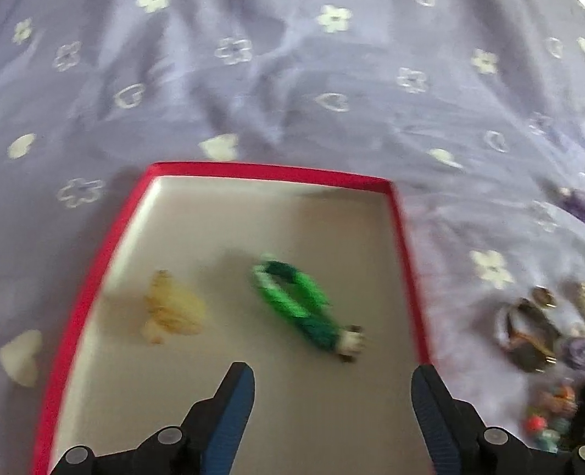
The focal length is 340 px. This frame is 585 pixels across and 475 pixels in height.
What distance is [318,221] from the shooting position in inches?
10.66

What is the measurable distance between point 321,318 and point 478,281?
14.3 centimetres

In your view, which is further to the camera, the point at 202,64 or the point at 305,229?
the point at 202,64

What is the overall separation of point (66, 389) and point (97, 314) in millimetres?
55

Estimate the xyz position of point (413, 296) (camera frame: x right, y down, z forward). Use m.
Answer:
(0.076, 0.036, 0.201)

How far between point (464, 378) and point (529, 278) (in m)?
0.139

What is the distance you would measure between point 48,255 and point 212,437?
8.85 inches

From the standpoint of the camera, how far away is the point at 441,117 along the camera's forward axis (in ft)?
1.343

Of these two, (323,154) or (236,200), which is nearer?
(236,200)

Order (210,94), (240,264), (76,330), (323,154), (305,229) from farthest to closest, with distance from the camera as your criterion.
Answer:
(210,94) → (323,154) → (305,229) → (240,264) → (76,330)

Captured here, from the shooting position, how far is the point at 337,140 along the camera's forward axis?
339 mm

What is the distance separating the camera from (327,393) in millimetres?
175

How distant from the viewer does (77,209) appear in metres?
0.246

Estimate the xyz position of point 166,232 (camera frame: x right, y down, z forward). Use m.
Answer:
(-0.099, -0.006, 0.253)

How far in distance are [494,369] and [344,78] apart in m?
0.372

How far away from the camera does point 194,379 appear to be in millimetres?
175

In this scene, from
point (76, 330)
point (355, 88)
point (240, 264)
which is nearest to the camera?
point (76, 330)

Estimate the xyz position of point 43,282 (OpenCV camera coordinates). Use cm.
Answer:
(-18.4, 2.5, 19.8)

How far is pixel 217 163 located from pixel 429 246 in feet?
0.627

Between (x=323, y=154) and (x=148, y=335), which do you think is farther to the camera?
(x=323, y=154)

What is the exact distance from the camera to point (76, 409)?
147 millimetres

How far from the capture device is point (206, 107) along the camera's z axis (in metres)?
0.354

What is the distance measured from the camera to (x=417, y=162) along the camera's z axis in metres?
0.335
